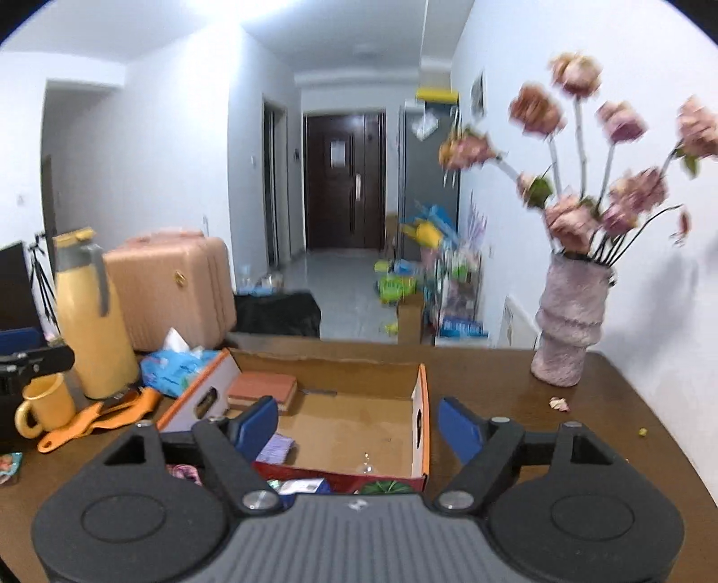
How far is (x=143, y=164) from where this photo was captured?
7.924 ft

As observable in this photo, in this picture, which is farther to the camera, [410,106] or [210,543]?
[410,106]

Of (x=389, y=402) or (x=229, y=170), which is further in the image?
(x=229, y=170)

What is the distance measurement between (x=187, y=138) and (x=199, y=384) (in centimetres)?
285.1

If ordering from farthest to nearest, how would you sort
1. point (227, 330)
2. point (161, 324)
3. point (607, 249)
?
point (227, 330), point (161, 324), point (607, 249)

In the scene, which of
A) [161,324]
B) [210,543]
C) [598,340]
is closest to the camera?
[210,543]

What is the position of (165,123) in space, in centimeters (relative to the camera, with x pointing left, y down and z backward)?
(178.9, -183.2, -225.5)

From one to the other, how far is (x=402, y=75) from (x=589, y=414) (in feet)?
15.055

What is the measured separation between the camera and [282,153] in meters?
3.651

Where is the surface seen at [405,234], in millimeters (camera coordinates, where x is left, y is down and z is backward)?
(-417, -824, -3025)

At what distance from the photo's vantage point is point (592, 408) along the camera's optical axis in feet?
1.563

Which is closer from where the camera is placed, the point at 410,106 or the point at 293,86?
the point at 410,106

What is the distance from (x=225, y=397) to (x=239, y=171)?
9.163ft

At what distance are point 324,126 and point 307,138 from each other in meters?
0.302

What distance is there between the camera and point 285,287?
3.458 m

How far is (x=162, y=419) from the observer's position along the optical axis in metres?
0.357

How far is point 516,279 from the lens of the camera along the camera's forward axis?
1.381m

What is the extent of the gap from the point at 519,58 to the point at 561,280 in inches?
49.99

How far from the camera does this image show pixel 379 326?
2578 mm

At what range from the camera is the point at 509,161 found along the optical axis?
138.9 centimetres

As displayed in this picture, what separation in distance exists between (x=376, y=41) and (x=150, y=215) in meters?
2.947

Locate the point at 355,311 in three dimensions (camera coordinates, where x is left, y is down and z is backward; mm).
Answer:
(52, -103, -2873)

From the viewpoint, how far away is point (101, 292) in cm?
42.8
